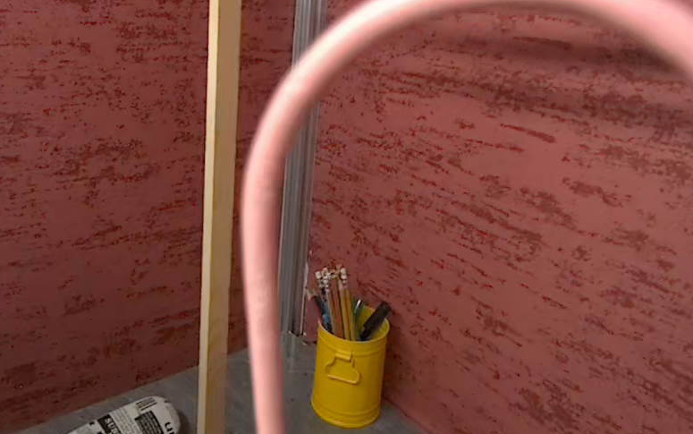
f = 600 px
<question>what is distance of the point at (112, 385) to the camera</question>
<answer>about 82.6 centimetres</answer>
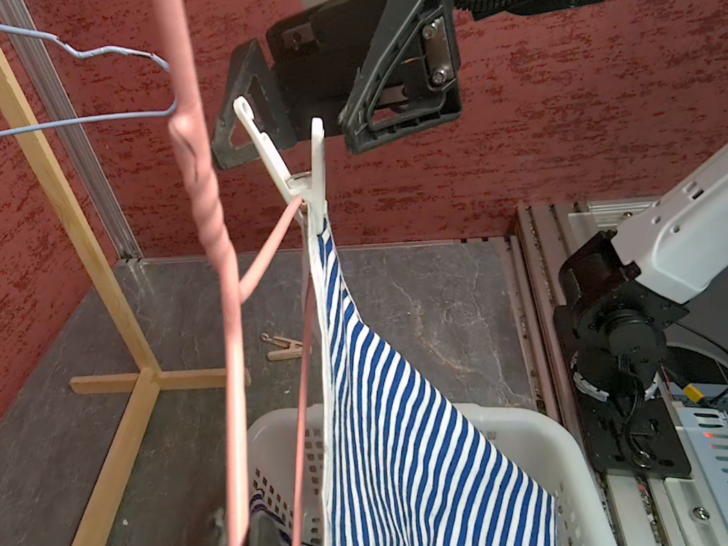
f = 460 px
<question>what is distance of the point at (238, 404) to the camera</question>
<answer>about 8.9 centimetres</answer>
